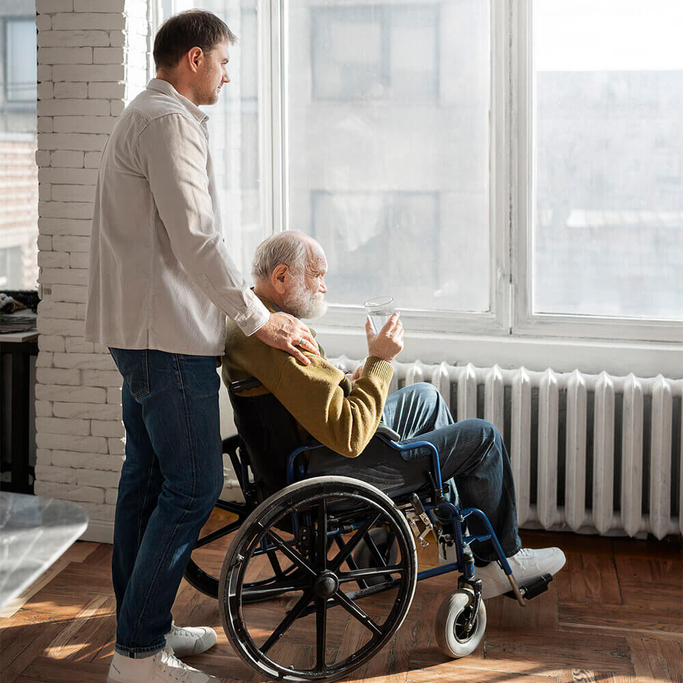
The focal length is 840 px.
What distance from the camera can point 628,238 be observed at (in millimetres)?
2863

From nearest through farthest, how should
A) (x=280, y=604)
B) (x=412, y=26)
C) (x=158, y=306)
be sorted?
(x=158, y=306) → (x=280, y=604) → (x=412, y=26)

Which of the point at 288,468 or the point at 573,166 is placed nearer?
the point at 288,468

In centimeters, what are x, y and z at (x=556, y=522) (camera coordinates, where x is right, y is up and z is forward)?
(75, -63, 291)

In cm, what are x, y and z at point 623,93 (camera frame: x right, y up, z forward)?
(94, 83, 279)

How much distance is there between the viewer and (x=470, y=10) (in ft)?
9.43

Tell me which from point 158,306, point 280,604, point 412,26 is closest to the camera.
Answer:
point 158,306

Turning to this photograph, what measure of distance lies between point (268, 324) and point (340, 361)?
1.10 meters

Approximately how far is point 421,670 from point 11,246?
2251mm

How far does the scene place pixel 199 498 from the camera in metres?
1.93

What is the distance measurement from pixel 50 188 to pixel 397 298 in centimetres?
127

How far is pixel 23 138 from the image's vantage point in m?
3.23

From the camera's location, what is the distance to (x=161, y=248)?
1870 millimetres

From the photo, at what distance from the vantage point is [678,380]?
280 cm

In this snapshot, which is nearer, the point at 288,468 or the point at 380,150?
the point at 288,468

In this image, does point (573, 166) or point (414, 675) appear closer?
point (414, 675)

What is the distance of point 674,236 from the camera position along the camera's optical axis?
2.83 m

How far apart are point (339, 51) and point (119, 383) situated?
1412 mm

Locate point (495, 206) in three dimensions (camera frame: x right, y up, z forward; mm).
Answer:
(542, 475, 2943)

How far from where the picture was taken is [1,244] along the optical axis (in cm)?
327

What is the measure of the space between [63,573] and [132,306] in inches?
47.7

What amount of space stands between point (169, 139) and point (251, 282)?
161cm

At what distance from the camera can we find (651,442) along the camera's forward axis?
2777 millimetres
